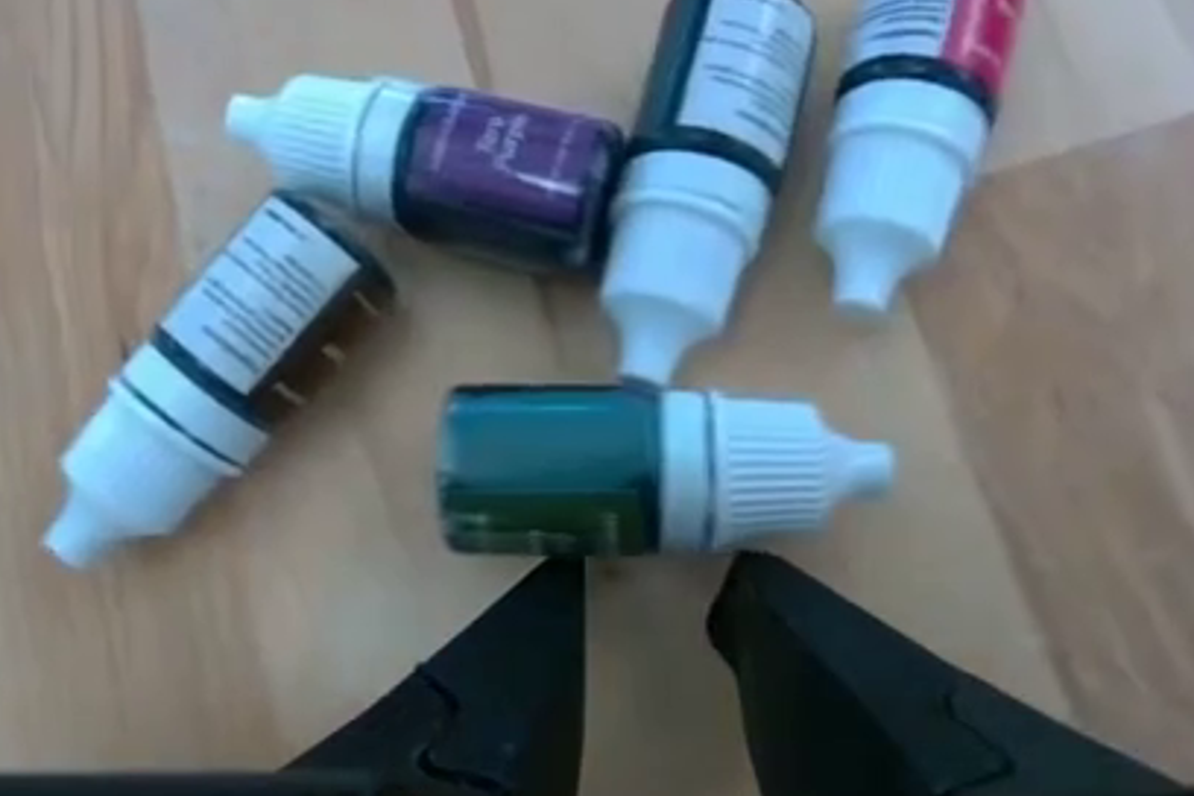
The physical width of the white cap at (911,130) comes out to 1.5 cm.
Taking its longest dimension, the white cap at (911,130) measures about 2.6 cm.
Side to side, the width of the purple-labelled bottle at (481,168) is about 1.6 cm.
